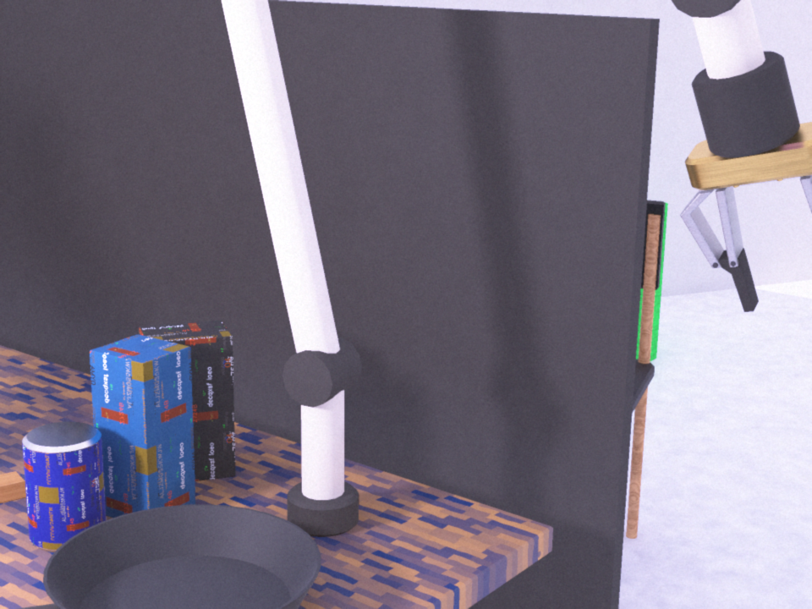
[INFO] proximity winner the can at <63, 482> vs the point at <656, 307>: the can at <63, 482>
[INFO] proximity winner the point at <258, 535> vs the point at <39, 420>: the point at <258, 535>
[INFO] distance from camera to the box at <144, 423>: 1.22 m
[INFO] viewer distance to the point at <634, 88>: 1.25 m
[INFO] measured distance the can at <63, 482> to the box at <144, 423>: 0.10 m
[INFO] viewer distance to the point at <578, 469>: 1.39 m
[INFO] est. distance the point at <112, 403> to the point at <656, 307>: 3.38 m
